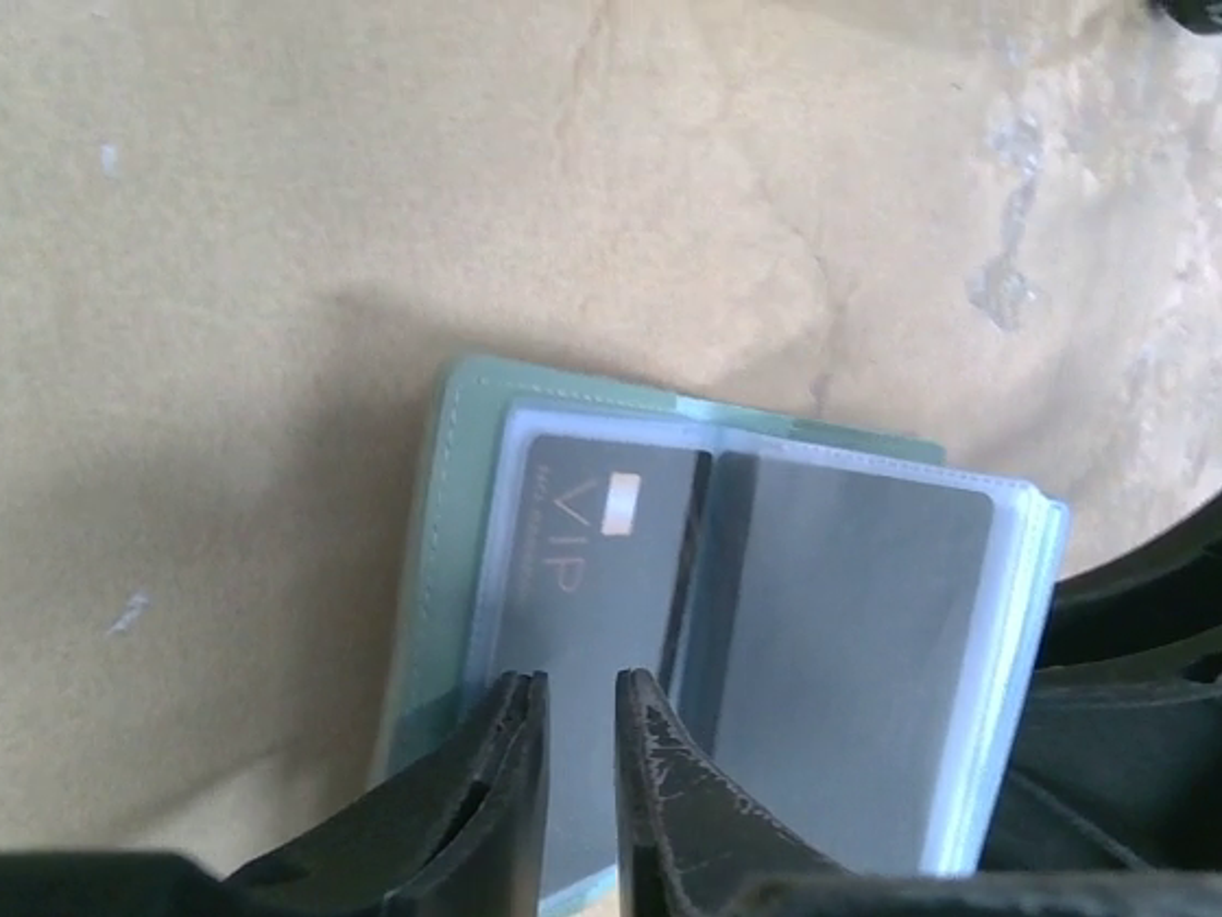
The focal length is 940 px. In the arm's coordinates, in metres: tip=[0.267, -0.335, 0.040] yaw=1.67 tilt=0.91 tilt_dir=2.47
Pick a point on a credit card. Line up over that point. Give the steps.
Credit card: pixel (605, 522)
Going straight down, the gripper lands at: (478, 643)
Offset right in the picture ≈ 0.020 m
Offset up in the picture ≈ 0.021 m
Picture right, in the arm's axes = (cos(yaw), sin(yaw)) = (cos(1.67), sin(1.67)) = (-0.099, 0.995)
Picture up, in the arm's axes = (-sin(yaw), cos(yaw)) = (-0.995, -0.099)
Move = offset right × picture right + offset up × picture up = 0.020 × (-0.099, 0.995) + 0.021 × (-0.995, -0.099) = (-0.023, 0.018) m
Goal = tip + move = (0.267, -0.335) + (-0.023, 0.018) = (0.244, -0.317) m
Distance to move = √((-0.023)² + 0.018²) = 0.029 m
Lined up before the move (within 0.02 m)? 0.029 ≥ 0.02, so no
